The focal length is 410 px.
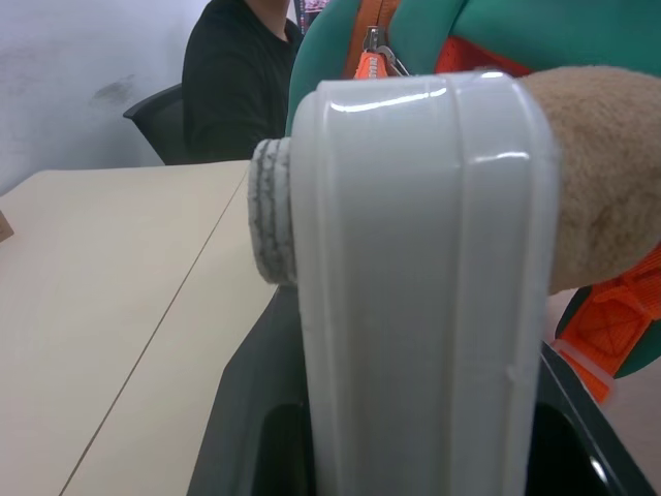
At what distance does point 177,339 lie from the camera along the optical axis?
1.136 ft

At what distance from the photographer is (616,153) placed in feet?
0.21

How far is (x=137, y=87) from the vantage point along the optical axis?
0.92 m

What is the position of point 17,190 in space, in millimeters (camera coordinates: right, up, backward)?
(-525, 99, -673)

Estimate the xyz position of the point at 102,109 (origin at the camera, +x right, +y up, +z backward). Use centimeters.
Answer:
(-48.1, 29.8, -85.0)

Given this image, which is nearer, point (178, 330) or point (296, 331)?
point (296, 331)

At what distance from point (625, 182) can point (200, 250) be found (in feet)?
1.42

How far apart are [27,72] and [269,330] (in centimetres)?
88.2

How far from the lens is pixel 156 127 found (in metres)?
0.79

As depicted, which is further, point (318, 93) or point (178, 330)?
point (178, 330)

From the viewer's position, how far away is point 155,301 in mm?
388

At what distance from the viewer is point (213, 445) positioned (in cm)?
5.6

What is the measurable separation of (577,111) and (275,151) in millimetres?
49

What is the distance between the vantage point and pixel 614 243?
66mm

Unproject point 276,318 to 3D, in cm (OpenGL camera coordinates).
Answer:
(-0.9, -1.2, -7.0)

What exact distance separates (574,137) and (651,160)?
1.3 cm

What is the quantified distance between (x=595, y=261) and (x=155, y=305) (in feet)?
1.26

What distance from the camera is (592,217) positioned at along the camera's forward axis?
6.5 centimetres

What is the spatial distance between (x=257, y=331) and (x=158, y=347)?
1.012ft

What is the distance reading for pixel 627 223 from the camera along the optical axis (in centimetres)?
6.6

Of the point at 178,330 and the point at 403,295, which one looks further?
the point at 178,330
